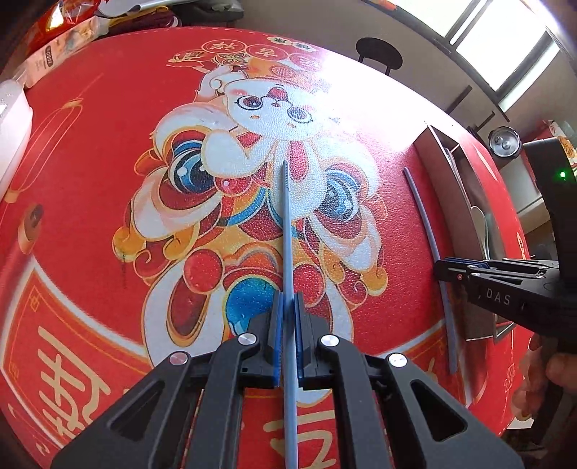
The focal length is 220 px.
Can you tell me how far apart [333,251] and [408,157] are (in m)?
0.187

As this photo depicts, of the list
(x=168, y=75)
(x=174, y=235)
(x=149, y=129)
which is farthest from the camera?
(x=168, y=75)

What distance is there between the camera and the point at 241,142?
0.171m

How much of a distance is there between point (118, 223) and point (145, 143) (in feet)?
0.246

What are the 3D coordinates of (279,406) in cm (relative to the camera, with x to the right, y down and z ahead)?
(-0.4, 9.9, 10.6)

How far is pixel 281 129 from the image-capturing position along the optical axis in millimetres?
191

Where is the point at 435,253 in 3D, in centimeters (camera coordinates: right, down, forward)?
(14.7, 1.3, 18.4)

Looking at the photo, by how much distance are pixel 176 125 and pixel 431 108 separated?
56.1cm

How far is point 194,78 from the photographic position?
194 millimetres

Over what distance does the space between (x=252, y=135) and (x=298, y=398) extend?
20.2cm

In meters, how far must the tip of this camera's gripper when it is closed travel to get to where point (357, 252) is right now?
0.067

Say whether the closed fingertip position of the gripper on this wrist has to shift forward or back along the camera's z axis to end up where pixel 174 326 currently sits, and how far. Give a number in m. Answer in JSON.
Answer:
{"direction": "back", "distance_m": 0.022}

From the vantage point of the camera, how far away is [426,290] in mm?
167

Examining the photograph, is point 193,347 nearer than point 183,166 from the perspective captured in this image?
Yes

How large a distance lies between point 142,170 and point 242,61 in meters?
0.227

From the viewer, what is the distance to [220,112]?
180 millimetres

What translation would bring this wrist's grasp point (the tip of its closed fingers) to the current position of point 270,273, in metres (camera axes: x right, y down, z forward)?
(-0.010, -0.014, 0.006)

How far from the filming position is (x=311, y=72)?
0.874ft

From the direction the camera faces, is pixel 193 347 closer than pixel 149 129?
Yes

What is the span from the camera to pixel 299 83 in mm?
239

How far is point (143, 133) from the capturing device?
0.489 ft

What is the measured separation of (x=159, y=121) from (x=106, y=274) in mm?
140

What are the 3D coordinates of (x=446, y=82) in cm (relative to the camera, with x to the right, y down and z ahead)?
(96.9, -95.5, 81.5)

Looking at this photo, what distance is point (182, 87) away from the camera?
0.183 metres

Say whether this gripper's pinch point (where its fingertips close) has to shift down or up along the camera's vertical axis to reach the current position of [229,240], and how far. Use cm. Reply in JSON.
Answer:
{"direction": "up", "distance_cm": 3.5}

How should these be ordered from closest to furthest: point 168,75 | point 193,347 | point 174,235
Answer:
point 193,347, point 174,235, point 168,75

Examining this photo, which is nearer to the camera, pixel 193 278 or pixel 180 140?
pixel 193 278
